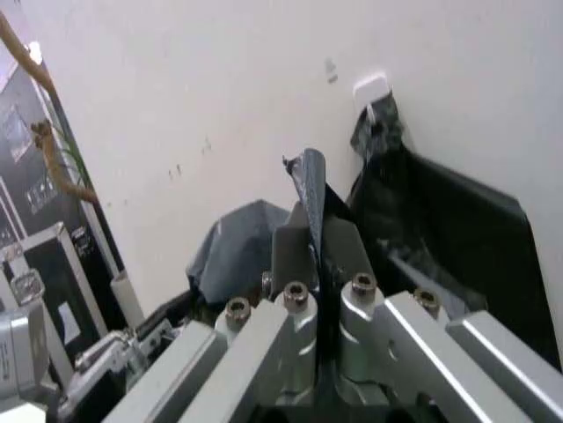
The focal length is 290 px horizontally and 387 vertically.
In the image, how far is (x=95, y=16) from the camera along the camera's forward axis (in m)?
0.61

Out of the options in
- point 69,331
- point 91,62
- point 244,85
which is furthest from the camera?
point 69,331

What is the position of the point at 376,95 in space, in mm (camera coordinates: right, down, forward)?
(136, -121, 394)

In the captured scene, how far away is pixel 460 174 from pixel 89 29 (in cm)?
75.5

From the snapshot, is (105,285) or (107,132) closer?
(107,132)

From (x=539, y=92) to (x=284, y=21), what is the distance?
1.082ft

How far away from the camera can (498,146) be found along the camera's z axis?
0.35 metres

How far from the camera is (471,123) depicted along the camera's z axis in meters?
0.36

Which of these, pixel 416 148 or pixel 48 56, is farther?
pixel 48 56

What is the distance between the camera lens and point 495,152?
13.84 inches

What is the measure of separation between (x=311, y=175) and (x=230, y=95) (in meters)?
0.42

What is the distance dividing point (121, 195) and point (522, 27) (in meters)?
0.79

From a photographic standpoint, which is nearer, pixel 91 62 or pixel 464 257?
pixel 464 257

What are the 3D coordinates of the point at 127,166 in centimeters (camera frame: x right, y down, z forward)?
(-36.4, -8.2, 68.2)

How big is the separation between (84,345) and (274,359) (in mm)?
1292

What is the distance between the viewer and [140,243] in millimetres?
733

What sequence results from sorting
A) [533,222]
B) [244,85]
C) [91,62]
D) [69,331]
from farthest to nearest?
[69,331]
[91,62]
[244,85]
[533,222]

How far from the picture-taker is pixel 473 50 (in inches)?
13.36

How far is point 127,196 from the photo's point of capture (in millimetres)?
710

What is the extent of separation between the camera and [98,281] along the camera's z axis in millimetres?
1315

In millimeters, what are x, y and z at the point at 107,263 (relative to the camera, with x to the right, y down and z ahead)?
(-818, 180, 1358)

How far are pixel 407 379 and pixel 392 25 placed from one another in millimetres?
385

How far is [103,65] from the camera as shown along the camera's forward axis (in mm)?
636
